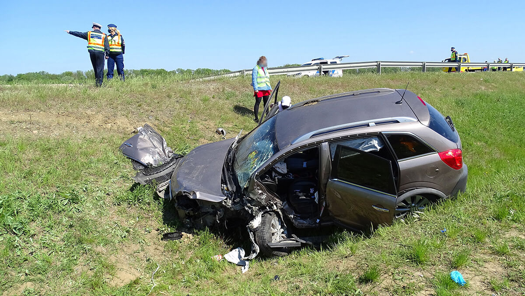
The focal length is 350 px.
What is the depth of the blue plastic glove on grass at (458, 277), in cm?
318.0
